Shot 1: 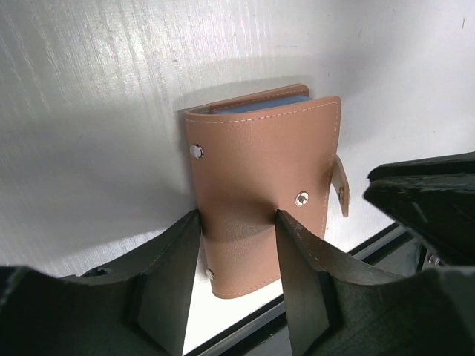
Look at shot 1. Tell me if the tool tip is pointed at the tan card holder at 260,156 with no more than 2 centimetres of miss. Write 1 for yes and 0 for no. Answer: 0
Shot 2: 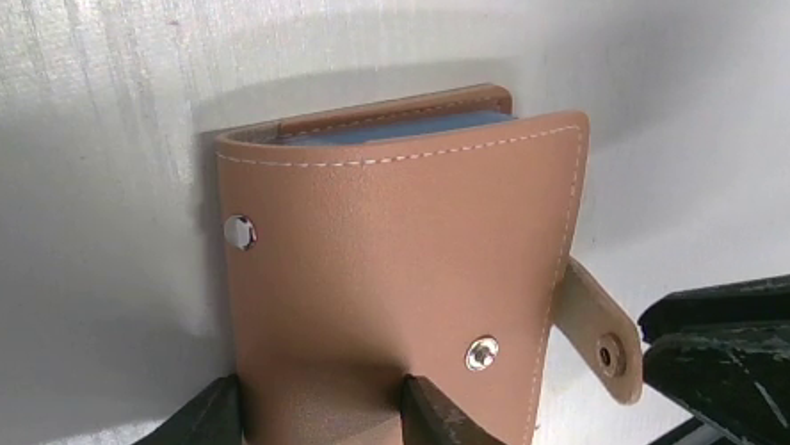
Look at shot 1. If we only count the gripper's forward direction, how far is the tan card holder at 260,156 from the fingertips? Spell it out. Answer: One centimetre
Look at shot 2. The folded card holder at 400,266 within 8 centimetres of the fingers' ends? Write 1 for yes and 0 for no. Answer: 1
